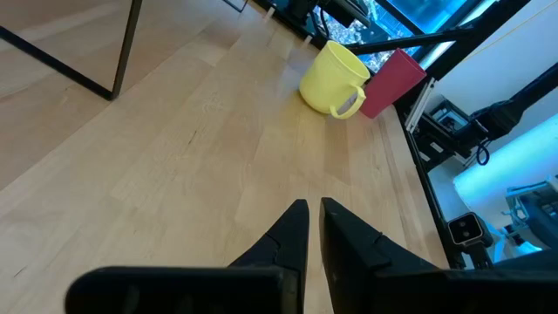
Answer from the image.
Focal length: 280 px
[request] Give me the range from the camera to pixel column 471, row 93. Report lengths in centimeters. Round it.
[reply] 318 centimeters.
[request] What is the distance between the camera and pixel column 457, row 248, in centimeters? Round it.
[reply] 44 centimeters.
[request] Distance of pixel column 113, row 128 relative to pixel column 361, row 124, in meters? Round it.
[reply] 0.47 meters.
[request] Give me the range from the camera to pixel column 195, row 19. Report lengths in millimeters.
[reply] 465 millimeters.
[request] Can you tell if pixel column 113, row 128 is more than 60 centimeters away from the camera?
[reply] Nope.
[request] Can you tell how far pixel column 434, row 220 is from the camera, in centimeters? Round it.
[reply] 50 centimeters.
